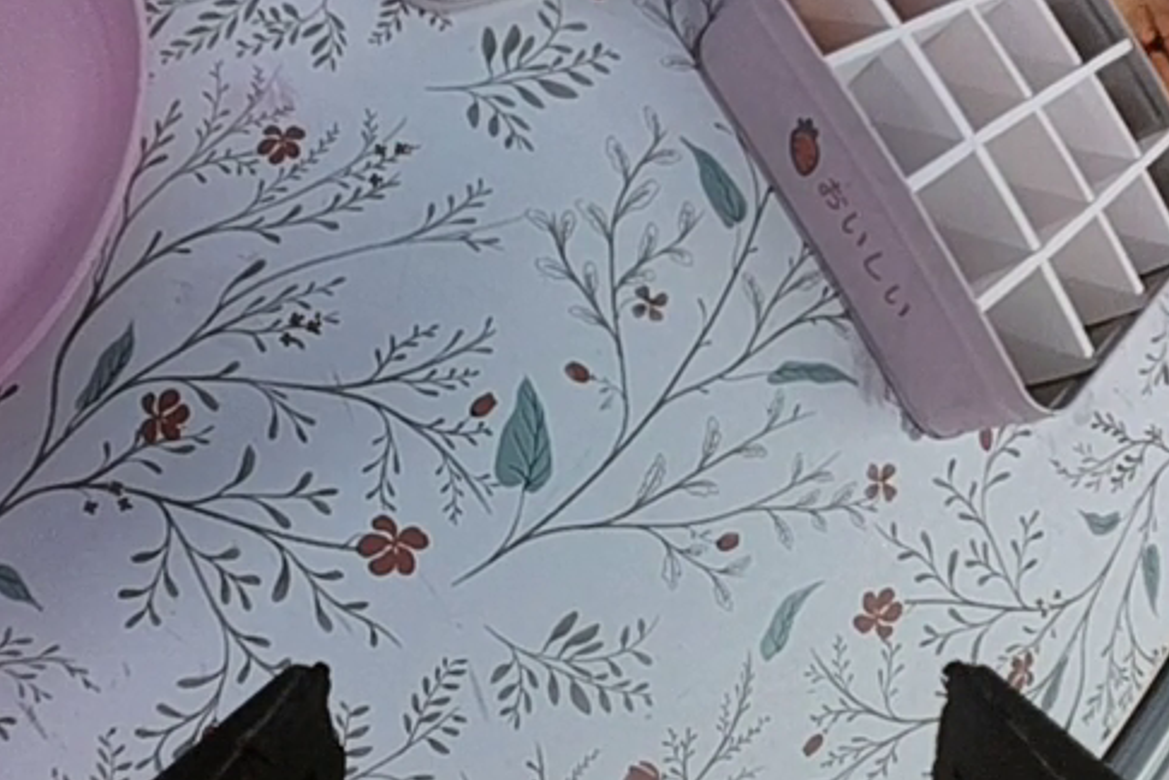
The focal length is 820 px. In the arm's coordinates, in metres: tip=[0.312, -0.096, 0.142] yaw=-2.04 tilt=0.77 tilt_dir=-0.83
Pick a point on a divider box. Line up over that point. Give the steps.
Divider box: pixel (871, 253)
Going straight down, the gripper lands at: (478, 603)
Error right in the picture ≈ 0.120 m
Error up in the picture ≈ 0.109 m
Picture right, in the arm's axes = (cos(yaw), sin(yaw)) = (cos(-2.04), sin(-2.04)) = (-0.452, -0.892)
Picture up, in the arm's axes = (-sin(yaw), cos(yaw)) = (0.892, -0.452)
Move = error right × picture right + error up × picture up = 0.120 × (-0.452, -0.892) + 0.109 × (0.892, -0.452) = (0.043, -0.156) m
New position = tip + move = (0.312, -0.096) + (0.043, -0.156) = (0.355, -0.252) m
Distance to move = √(0.043² + (-0.156)²) = 0.162 m
Already lined up (within 0.02 m)? 0.162 ≥ 0.02, so no
